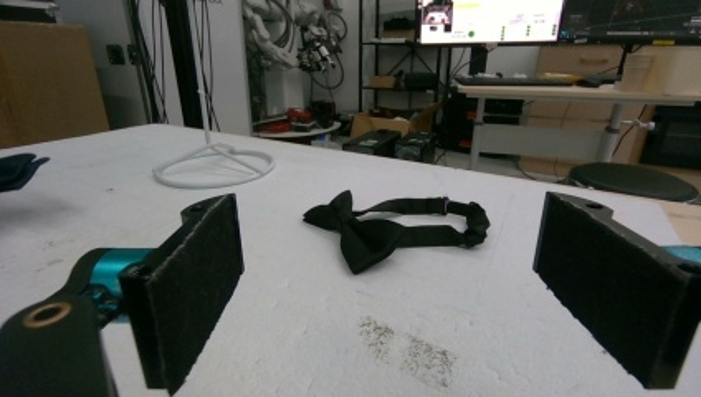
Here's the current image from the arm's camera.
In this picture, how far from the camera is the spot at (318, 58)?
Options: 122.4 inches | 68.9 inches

122.4 inches

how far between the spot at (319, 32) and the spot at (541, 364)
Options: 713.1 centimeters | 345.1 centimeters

345.1 centimeters

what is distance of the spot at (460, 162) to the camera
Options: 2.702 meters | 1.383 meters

2.702 meters

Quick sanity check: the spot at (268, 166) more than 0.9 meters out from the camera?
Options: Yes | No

No

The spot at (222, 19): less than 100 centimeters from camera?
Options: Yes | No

No

